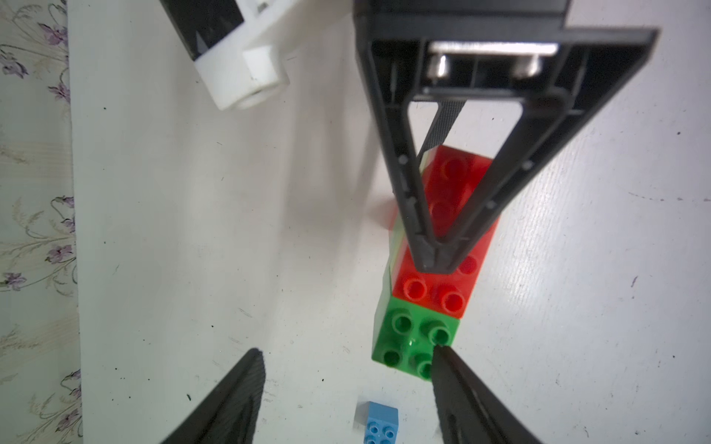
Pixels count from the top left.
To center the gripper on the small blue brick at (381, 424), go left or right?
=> right
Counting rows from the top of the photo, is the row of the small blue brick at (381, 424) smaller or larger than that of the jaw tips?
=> larger
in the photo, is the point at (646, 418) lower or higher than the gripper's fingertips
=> lower
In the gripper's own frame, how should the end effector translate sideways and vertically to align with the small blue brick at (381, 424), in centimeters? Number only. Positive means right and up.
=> [3.0, -20.2]
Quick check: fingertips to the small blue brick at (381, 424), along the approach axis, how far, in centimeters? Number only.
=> 7.6
